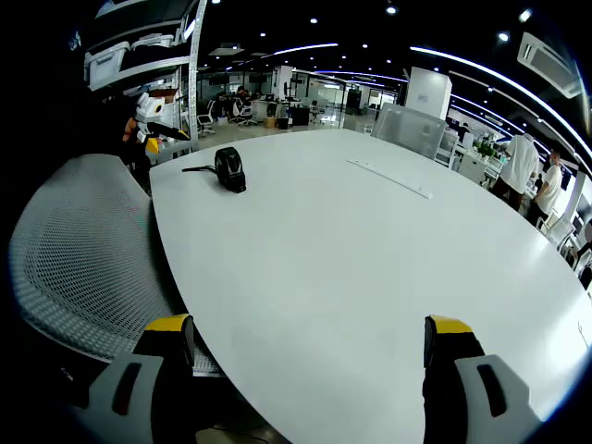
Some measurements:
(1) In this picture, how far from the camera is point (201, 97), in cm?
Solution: 439.8
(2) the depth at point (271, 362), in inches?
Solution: 6.5
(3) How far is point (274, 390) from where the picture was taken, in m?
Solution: 0.139
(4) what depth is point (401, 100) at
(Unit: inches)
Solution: 178.5
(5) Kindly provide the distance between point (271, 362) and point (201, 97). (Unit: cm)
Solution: 663.3
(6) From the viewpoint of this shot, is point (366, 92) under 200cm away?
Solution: No
